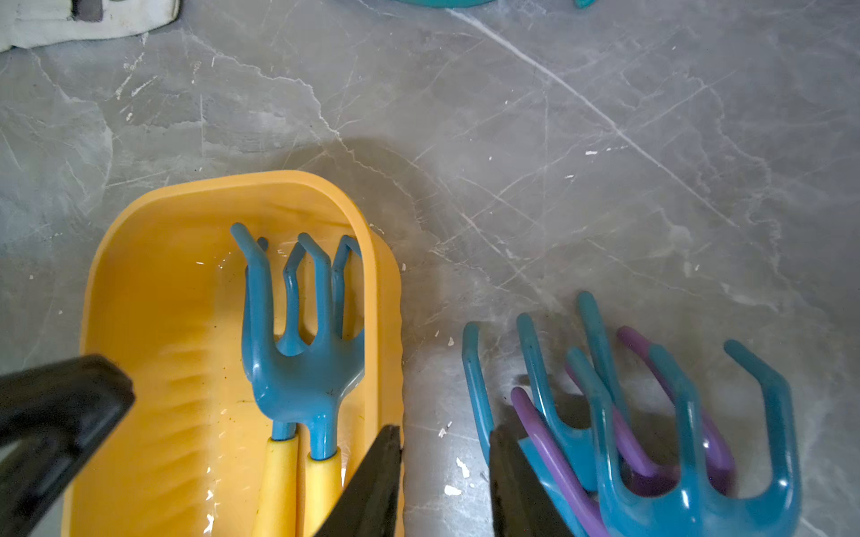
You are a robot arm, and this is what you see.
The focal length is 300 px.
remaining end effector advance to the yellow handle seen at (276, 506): 32 millimeters
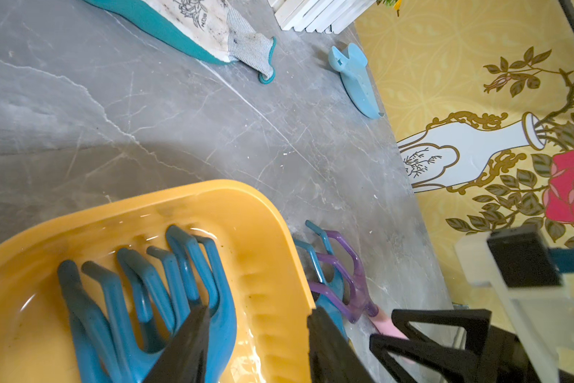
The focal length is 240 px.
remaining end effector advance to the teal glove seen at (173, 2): 212 millimeters
